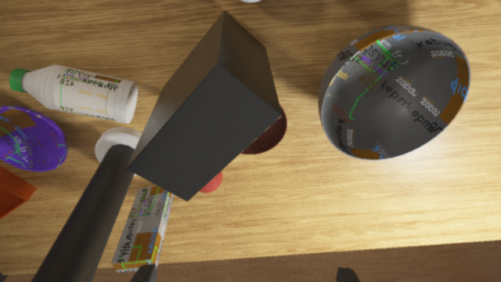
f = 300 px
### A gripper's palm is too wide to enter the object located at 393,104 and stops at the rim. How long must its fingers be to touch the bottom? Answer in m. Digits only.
0.087

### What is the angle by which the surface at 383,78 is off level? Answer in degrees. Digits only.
0

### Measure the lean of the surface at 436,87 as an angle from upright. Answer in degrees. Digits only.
25

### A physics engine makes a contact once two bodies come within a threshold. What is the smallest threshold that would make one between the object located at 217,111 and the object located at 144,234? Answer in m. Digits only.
0.165

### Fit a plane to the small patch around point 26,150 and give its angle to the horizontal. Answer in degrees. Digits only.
41

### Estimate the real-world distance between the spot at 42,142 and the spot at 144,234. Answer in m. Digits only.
0.221

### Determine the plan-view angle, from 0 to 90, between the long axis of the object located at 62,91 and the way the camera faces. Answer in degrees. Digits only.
72

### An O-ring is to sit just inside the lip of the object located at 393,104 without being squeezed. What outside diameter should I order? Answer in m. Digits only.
0.175

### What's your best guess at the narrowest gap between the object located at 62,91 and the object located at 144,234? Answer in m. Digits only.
0.160

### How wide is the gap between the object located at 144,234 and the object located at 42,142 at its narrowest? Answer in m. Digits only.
0.128

